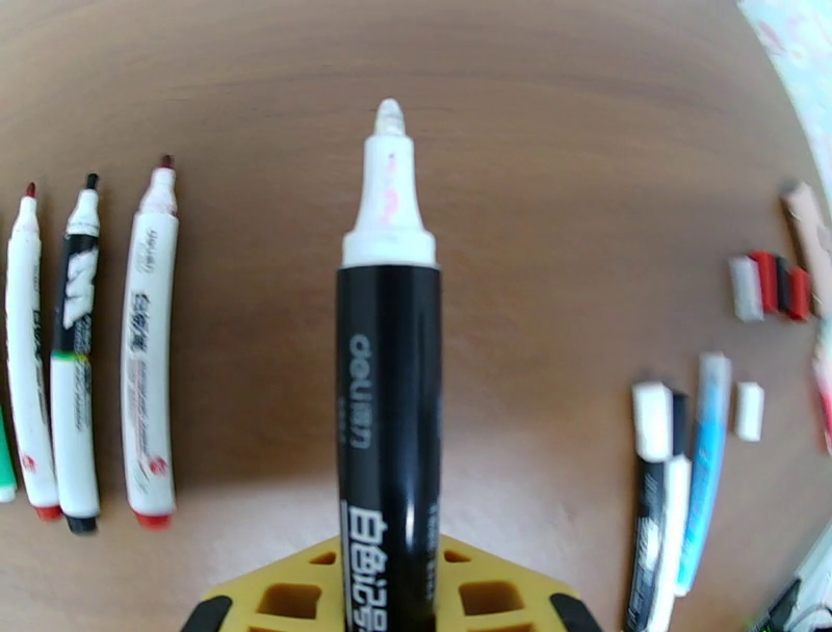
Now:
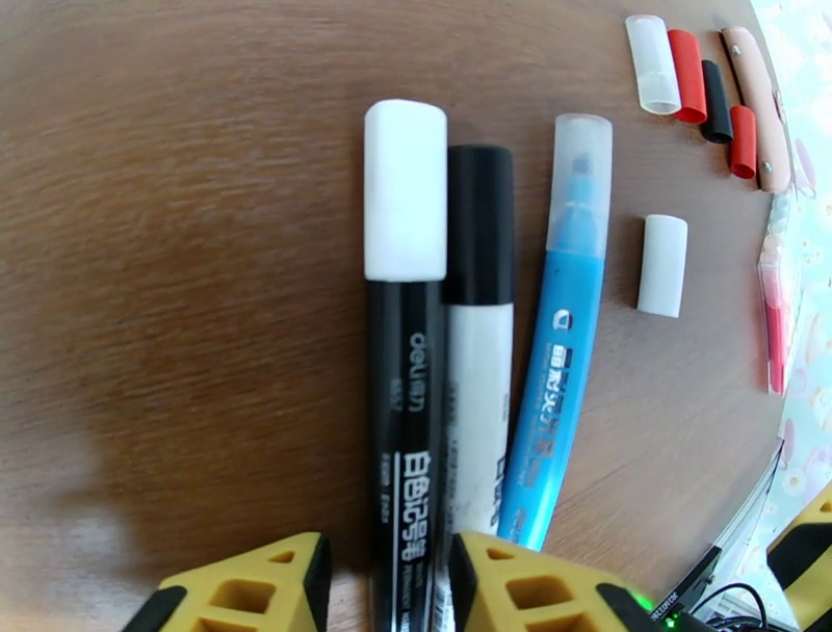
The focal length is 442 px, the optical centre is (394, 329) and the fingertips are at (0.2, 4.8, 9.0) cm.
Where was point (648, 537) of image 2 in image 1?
[746, 566]
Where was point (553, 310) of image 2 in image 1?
[701, 449]
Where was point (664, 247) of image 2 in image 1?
[749, 401]
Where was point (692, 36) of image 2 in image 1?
[767, 253]
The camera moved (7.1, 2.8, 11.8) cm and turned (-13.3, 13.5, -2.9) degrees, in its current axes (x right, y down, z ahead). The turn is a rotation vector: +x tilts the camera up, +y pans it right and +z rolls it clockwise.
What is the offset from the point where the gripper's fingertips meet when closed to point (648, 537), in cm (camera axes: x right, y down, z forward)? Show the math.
Same point in image 1: (746, 566)
Lens distortion: too large to triangulate
Depth by eye ≈ 16.7 cm
Right of the camera ≈ 12.4 cm
Down from the camera ≈ 10.2 cm
From the fingertips = (right, down, depth) - fingertips = (12.4, 10.2, 16.7) - (0.2, 4.8, 9.0) = (12.2, 5.4, 7.7) cm
Between the fingers? no
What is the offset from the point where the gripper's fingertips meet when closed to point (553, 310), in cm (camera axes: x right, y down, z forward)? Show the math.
Same point in image 1: (701, 449)
Lens distortion: too large to triangulate
Depth by eye ≈ 9.7 cm
Right of the camera ≈ 3.7 cm
Down from the camera ≈ -0.4 cm
From the fingertips = (right, down, depth) - fingertips = (3.7, -0.4, 9.7) - (0.2, 4.8, 9.0) = (3.5, -5.2, 0.7) cm
Between the fingers? no
